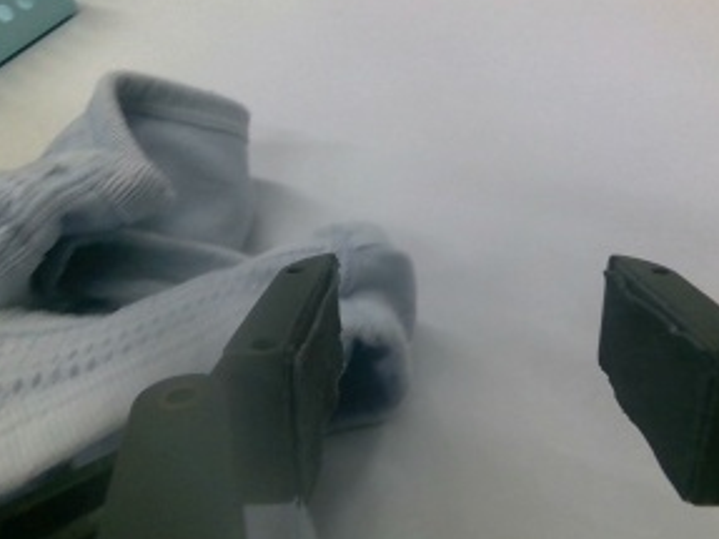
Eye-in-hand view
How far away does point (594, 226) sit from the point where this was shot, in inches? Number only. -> 7.5
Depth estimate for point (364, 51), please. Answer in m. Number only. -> 0.285
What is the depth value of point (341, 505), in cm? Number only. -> 15.8
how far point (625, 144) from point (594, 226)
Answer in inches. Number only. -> 1.8
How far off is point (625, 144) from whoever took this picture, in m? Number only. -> 0.207
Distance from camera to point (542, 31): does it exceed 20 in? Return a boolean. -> False
